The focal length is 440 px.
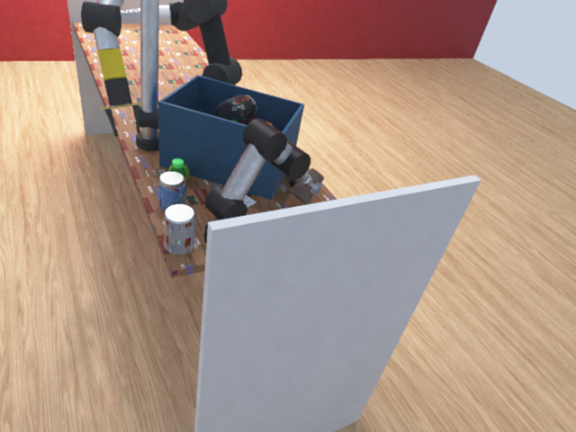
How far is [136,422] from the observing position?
1.431 meters

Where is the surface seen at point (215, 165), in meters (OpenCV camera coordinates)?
(-0.222, -0.156, 1.345)

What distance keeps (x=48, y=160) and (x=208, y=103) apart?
1444 mm

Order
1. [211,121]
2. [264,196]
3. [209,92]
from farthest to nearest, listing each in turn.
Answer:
[209,92]
[264,196]
[211,121]

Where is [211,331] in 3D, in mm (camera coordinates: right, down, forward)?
(-144, 219, 833)

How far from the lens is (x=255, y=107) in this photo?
4.666ft

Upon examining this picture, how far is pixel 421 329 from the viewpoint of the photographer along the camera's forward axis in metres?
1.939

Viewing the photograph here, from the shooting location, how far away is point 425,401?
166.1cm

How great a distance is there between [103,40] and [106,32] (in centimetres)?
1.9

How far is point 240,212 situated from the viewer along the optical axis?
110.3cm

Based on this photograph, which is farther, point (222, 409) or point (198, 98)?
point (198, 98)

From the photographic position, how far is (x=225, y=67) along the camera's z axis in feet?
4.978

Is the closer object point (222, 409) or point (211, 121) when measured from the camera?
point (222, 409)

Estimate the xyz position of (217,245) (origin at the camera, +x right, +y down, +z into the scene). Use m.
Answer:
(-0.112, 0.046, 0.698)

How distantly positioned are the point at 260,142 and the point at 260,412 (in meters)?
0.697

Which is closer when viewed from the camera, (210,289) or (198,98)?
(210,289)

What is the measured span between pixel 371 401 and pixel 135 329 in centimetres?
93.5

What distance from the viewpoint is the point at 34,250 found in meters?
1.938

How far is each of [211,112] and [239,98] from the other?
0.209 meters

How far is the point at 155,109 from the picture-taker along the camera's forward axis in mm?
1411

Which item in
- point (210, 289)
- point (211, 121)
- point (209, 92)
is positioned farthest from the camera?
point (209, 92)

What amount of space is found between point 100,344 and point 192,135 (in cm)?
88.6

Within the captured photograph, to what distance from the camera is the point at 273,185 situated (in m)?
1.329
